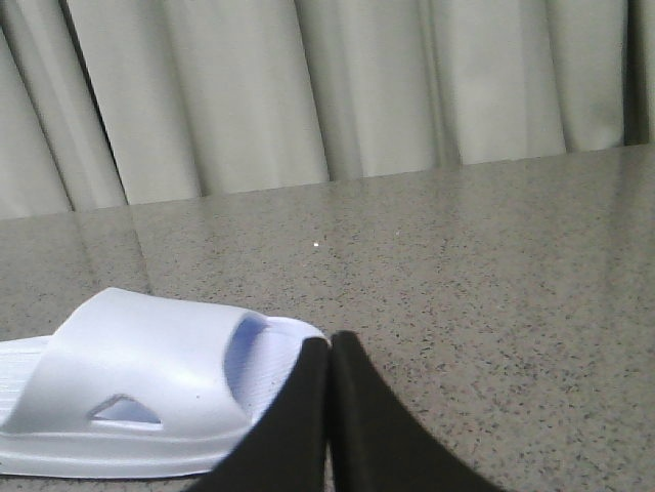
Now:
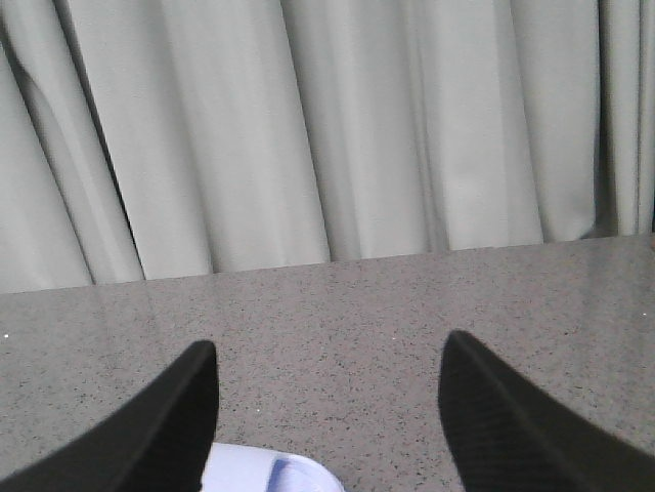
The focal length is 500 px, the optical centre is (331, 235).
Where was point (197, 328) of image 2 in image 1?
[177, 237]
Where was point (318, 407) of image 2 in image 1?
[308, 291]
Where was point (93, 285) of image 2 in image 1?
[72, 211]
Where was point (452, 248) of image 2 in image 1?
[465, 163]
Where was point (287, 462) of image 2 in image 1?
[265, 325]
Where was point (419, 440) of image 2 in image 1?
[425, 311]
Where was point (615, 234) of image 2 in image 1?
[646, 142]
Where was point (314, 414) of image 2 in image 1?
[303, 296]
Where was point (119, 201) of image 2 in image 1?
[96, 115]
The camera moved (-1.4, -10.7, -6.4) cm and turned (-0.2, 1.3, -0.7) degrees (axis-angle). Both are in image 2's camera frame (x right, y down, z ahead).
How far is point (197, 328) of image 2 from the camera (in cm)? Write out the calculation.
In image 1: (177, 237)
Lens distortion: small
With the camera's turn undone = (177, 237) rotated by (0.2, -1.3, 0.7) degrees = (164, 233)
Disparity in y = 233 - 328 = -95 px
Pixels from centre = 233 - 235 = -2 px
Depth = (focal length * move down - pixels from centre * move ahead) / disparity = (500 * (-10.7) - (-2) * (-6.4)) / (-95) = (-5350 - 12.8) / (-95) = -5362.8 / (-95) = 56.5 cm
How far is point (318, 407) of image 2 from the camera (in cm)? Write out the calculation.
In image 1: (308, 291)
Lens distortion: small
With the camera's turn undone = (308, 291) rotated by (0.2, -1.3, 0.7) degrees = (296, 289)
Disparity in y = 289 - 407 = -118 px
Pixels from centre = 289 - 235 = 54 px
Depth = (focal length * move down - pixels from centre * move ahead) / disparity = (500 * (-10.7) - 54 * (-6.4)) / (-118) = (-5350 - (-345.6)) / (-118) = -5004.4 / (-118) = 42.4 cm
